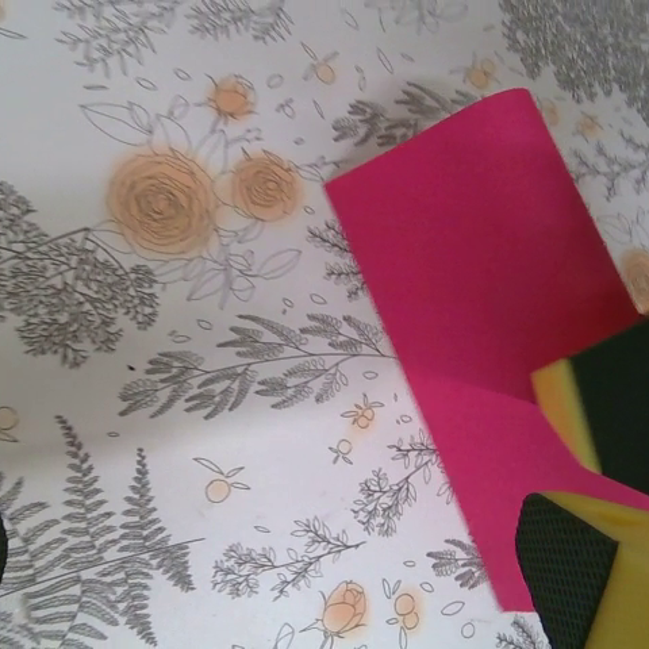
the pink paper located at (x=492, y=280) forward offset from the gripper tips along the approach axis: 11 cm
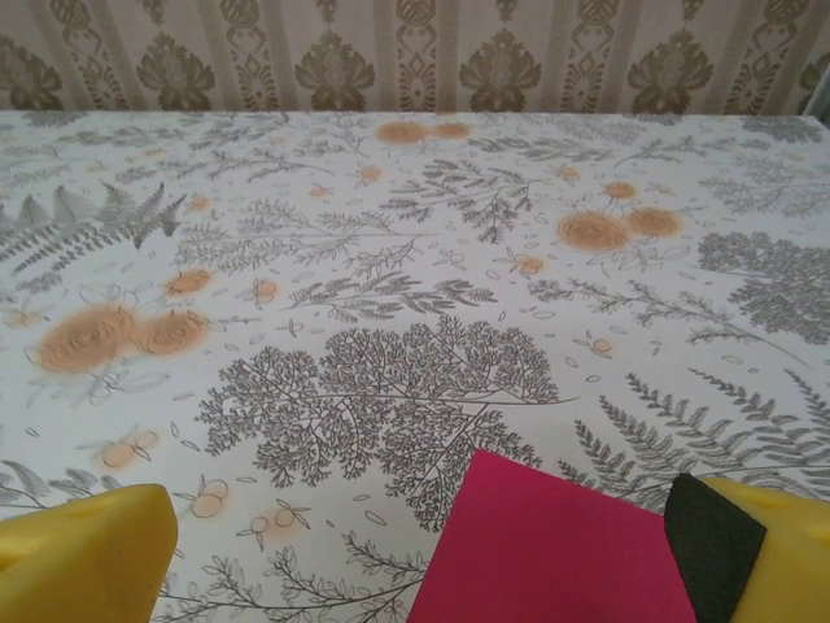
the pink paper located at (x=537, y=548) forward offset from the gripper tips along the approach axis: 5 cm
